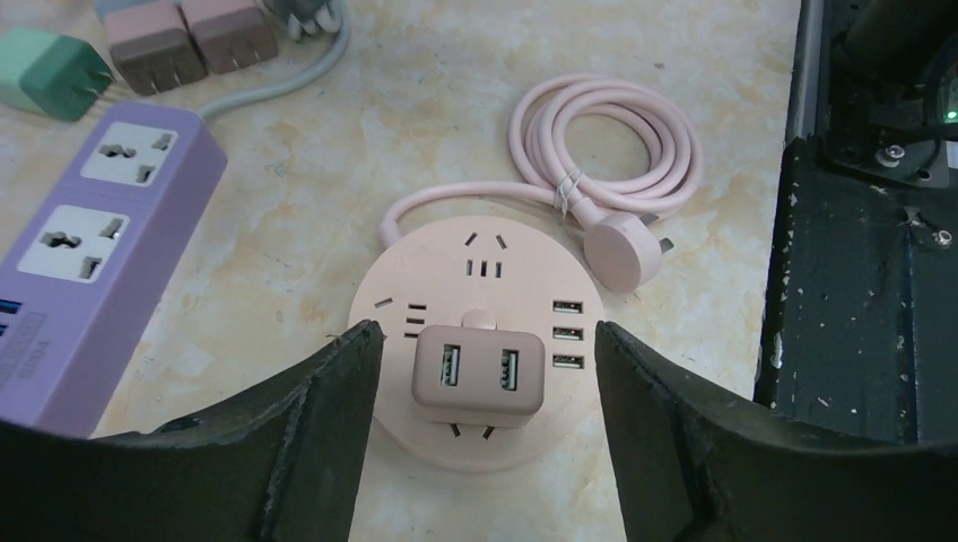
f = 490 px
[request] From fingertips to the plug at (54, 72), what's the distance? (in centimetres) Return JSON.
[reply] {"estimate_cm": 28}
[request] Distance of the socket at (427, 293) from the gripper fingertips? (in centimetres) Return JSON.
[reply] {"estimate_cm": 6}
